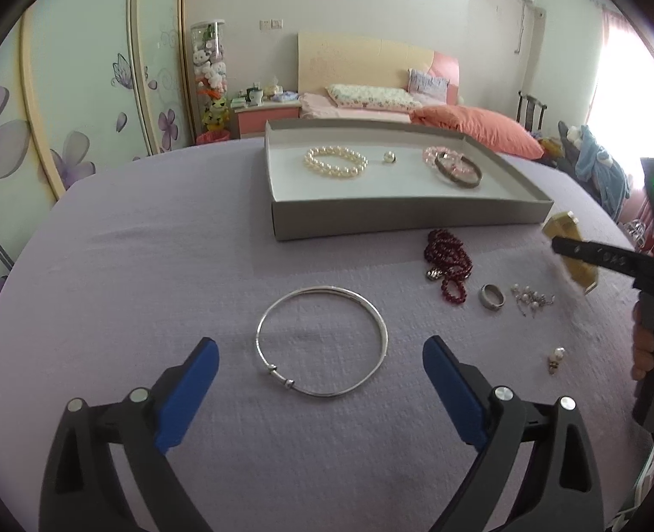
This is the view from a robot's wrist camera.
Check whether the surface at (x=406, y=97) lies at a greater depth than the surface at (x=167, y=280).
=> yes
How far away does the surface at (x=412, y=347) sit from the point where this was shot?
=> The camera is 14.0 cm from the surface at (x=412, y=347).
How long would a straight line from the surface at (x=149, y=271) to the surface at (x=225, y=144) be?
=> Best guess: 24.3 cm.
Which is farther from the spot the photo was taken from, the surface at (x=450, y=388) or the surface at (x=473, y=105)?
=> The farther one is the surface at (x=473, y=105).
Order the surface at (x=149, y=271) and the surface at (x=225, y=144) by distance to the camera: which is closest?
=> The closer one is the surface at (x=149, y=271).
Distance, the surface at (x=406, y=97) to the surface at (x=450, y=388)?
=> Estimated: 211.1 cm.
